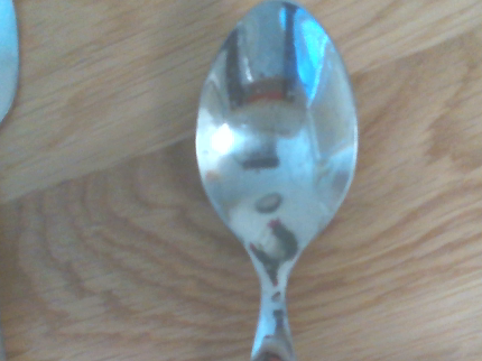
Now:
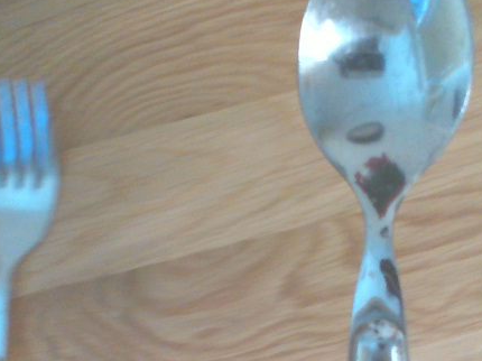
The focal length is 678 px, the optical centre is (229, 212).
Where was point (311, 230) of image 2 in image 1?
[455, 48]
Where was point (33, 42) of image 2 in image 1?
out of view
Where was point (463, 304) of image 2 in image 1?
out of view
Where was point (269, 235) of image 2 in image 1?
[387, 66]
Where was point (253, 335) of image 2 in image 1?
[378, 230]
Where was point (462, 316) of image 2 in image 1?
out of view
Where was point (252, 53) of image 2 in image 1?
out of view
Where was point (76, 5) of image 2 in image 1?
out of view
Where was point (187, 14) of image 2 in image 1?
out of view
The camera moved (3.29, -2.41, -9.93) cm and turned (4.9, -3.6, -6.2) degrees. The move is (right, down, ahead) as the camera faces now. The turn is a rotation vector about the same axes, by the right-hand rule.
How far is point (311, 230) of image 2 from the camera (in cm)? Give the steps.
Same point in image 1: (455, 48)
Lens distortion: small
Without the rotation = (455, 48) rotated by (-4.9, 3.6, 6.2) degrees = (513, 133)
Parallax in x = 513 - 311 = 202 px
Pixels from centre = 513 - 229 = 284 px
Depth = (focal length * move right - pixels from centre * move ahead) / parallax = (678 * 3.29 - 284 * (-9.93)) / 202 = (2230.62 - (-2820.12)) / 202 = 5050.74 / 202 = 25.0 cm
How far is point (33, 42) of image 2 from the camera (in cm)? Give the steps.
Same point in image 1: out of view, so can't triangulate
Depth by eye ≈ 26.8 cm
